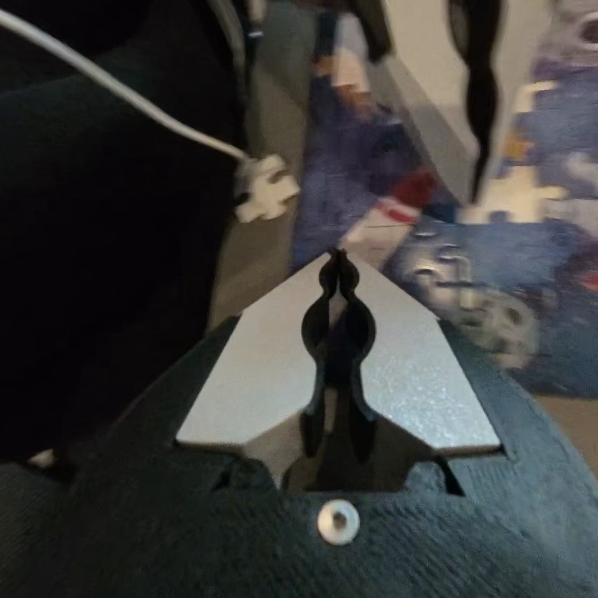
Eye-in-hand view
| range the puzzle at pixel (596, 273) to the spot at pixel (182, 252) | 18 cm |
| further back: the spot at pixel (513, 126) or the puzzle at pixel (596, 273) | the spot at pixel (513, 126) |
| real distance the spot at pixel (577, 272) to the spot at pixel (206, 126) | 17 cm |
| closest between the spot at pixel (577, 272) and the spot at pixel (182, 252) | the spot at pixel (577, 272) |
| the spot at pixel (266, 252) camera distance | 17 cm |
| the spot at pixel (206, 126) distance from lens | 16 cm |
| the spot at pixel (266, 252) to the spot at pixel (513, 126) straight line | 13 cm |
